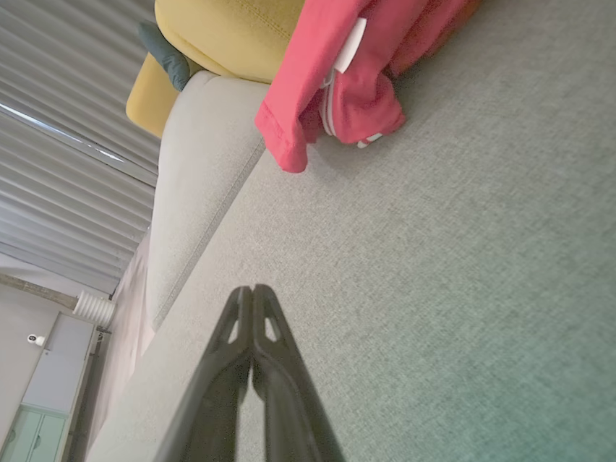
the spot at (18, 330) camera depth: 269 cm
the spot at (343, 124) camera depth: 21 cm
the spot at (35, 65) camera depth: 300 cm
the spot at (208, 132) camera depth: 86 cm
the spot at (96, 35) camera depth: 310 cm
